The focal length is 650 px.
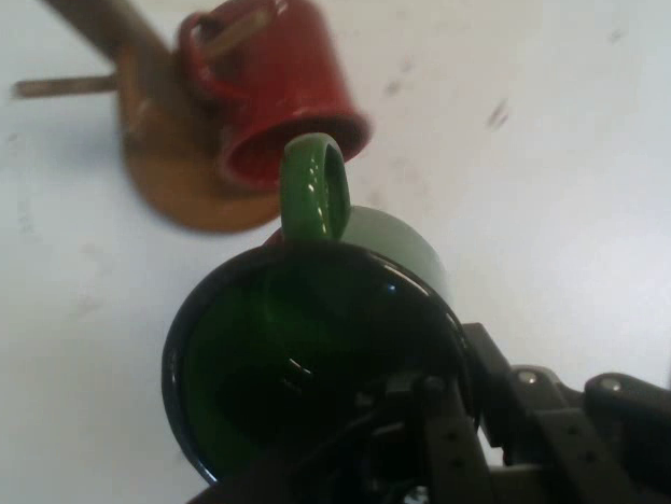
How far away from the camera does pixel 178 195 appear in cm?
47.3

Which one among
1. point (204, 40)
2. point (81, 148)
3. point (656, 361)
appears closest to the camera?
point (204, 40)

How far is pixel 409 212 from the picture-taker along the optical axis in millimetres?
467

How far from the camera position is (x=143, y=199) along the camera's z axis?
489mm

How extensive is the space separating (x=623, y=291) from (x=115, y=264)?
1.185 ft

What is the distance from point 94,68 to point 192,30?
197 mm

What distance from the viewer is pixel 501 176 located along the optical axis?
464 mm

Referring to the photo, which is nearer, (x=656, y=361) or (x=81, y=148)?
(x=656, y=361)

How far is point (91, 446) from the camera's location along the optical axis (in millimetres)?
473

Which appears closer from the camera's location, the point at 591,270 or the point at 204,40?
the point at 204,40

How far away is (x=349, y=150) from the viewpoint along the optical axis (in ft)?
1.383

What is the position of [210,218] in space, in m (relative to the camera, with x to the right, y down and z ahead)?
(-0.090, -0.025, 0.472)

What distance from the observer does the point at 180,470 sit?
0.465 meters

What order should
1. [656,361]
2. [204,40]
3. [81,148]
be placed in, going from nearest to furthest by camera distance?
[204,40], [656,361], [81,148]

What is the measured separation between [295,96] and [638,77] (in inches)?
10.18

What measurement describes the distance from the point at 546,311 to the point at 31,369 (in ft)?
1.224

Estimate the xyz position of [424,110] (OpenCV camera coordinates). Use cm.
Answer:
(6.5, -10.3, 47.4)

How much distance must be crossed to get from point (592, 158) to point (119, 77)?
32.3cm

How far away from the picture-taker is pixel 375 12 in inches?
19.18

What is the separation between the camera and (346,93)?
0.378 metres

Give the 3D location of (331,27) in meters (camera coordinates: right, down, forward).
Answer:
(-0.003, -0.168, 0.489)

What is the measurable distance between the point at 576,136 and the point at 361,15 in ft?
0.590

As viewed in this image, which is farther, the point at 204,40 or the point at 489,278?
the point at 489,278
